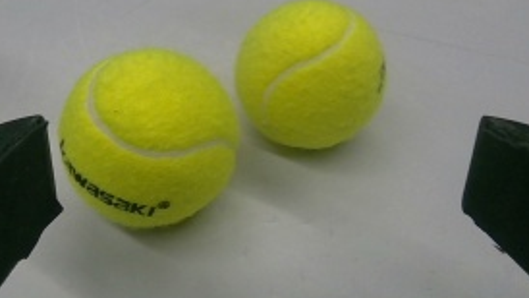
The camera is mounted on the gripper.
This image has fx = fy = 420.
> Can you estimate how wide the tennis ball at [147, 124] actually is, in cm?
6.0
